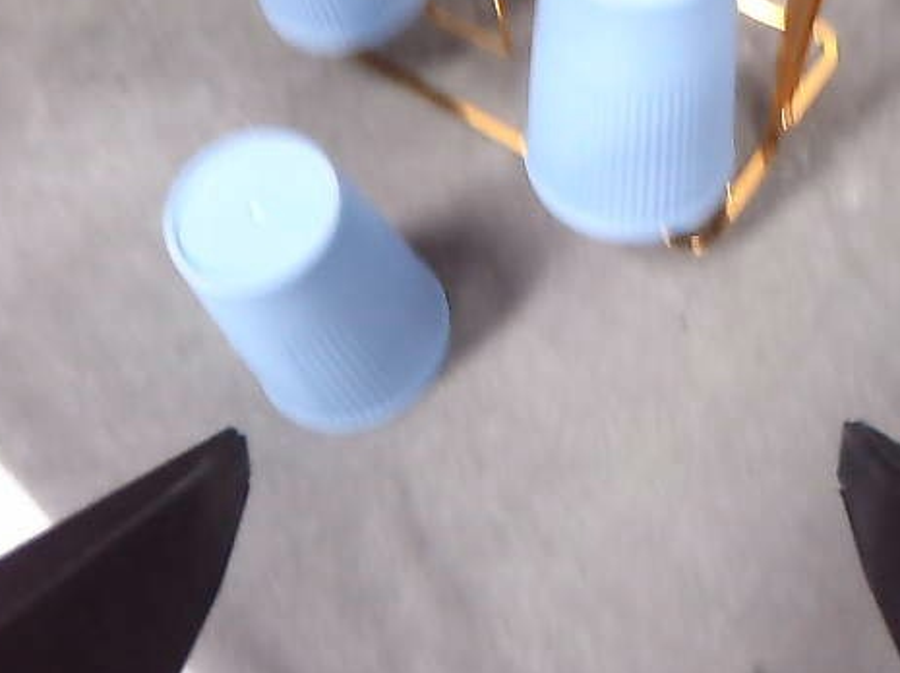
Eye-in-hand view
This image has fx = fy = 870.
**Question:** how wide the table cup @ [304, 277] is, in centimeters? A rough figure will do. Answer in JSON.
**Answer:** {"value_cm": 7}

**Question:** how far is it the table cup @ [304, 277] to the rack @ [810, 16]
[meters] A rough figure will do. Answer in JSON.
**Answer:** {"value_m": 0.19}

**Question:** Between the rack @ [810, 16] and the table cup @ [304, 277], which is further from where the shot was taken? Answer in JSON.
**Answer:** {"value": "rack"}

